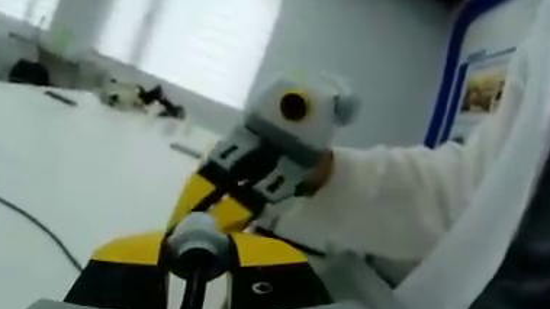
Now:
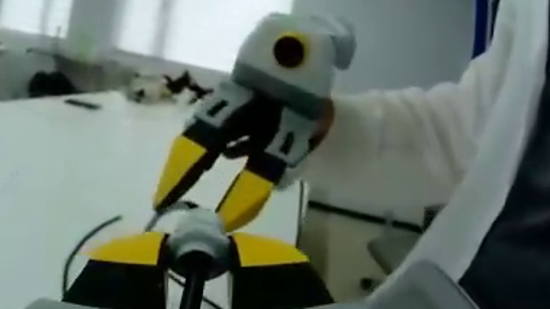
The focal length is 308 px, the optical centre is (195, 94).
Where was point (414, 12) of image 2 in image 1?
[383, 64]
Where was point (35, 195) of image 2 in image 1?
[21, 172]
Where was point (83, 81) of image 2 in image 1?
[58, 75]
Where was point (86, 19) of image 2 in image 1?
[70, 16]
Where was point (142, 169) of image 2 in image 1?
[114, 166]
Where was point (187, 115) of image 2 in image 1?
[155, 126]
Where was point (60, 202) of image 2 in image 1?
[43, 181]
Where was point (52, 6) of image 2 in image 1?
out of view
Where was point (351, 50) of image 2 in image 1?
moved
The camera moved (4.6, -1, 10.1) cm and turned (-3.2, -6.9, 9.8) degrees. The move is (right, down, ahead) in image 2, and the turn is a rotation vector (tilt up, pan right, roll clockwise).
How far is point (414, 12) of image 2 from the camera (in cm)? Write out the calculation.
In image 1: (383, 64)
Lens distortion: too large to triangulate
Estimated depth ≈ 191.5 cm
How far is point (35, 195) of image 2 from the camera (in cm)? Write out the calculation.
In image 1: (21, 172)
Lens distortion: too large to triangulate
Estimated depth ≈ 55.8 cm
